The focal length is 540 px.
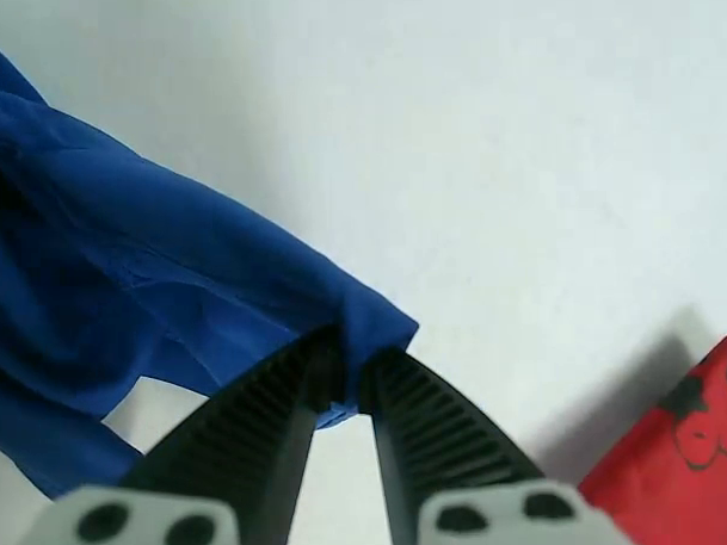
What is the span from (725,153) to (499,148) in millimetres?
115

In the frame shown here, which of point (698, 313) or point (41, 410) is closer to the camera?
point (41, 410)

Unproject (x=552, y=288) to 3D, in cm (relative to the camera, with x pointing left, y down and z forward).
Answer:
(-9.0, 0.7, 26.0)

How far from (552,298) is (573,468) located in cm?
8.4

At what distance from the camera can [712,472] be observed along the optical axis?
0.779 ft

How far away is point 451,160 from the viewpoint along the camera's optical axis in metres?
0.249

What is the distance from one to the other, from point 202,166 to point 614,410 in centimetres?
22.6

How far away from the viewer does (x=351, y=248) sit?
0.807 ft

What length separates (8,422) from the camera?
197mm

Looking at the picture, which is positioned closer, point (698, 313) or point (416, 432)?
point (416, 432)

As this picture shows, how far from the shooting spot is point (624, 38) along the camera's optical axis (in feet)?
0.838

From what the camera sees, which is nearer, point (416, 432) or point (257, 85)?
point (416, 432)

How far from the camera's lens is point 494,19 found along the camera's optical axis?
0.811 ft

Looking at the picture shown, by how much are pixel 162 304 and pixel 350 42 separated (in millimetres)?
139

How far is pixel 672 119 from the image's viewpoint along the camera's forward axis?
0.261 metres

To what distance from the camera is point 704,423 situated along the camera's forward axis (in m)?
0.239

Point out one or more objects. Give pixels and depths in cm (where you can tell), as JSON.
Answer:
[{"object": "blue shirt", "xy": [128, 291]}, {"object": "red shirt", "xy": [688, 446], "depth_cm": 23.7}]

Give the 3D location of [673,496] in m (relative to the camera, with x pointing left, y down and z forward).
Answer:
(-0.133, 0.096, 0.235)
